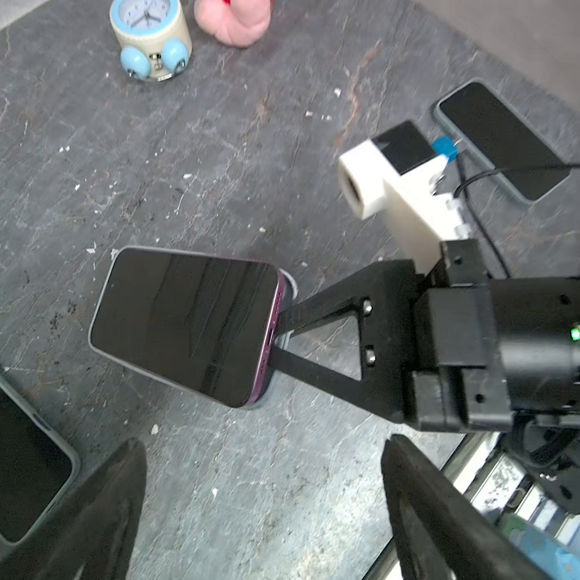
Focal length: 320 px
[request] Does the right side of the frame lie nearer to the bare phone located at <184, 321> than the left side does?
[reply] no
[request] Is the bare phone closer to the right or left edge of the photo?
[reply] left
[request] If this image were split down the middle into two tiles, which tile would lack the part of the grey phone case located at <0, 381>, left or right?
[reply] right
